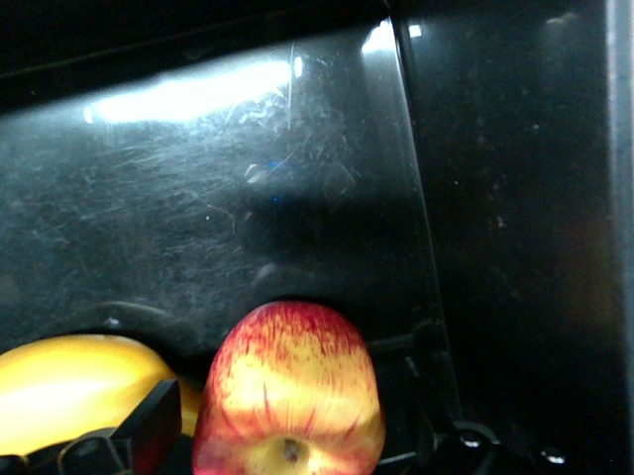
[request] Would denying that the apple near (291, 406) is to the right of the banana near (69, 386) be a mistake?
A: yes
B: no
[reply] A
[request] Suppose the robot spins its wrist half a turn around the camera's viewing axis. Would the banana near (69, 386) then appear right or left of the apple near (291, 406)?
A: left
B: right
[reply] B
